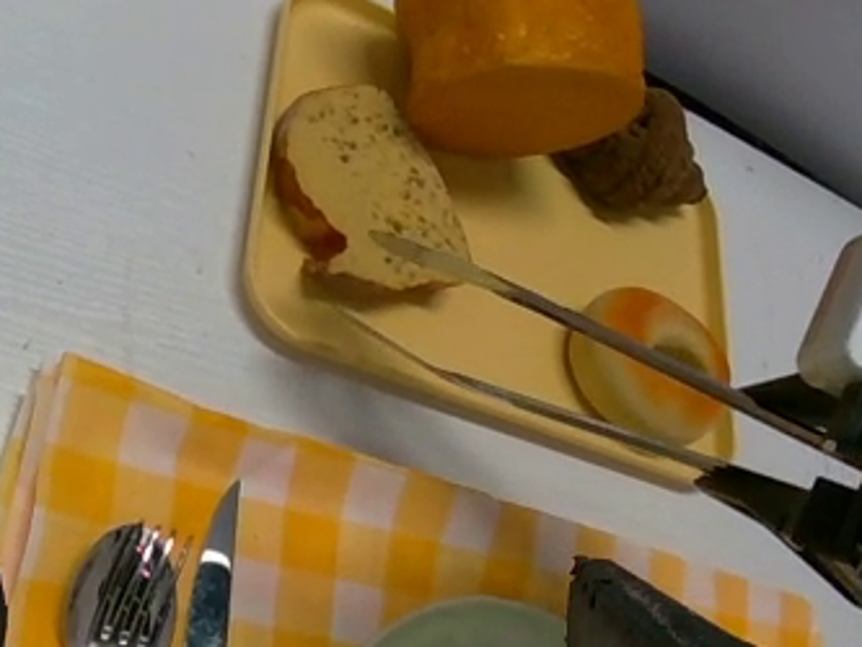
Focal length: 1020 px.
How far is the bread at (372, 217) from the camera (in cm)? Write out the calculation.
True size ~ 10.5 cm
Opposite edges: (311, 94), (409, 291)
Size in the image = sqrt((409 - 311)**2 + (291 - 94)**2) = 220 px
Distance = focal length * true size / size in the image = 1020 * 10.5 / 220 = 48.7 cm
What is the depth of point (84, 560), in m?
0.38
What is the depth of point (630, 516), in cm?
53.4
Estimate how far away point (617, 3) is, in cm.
46.5
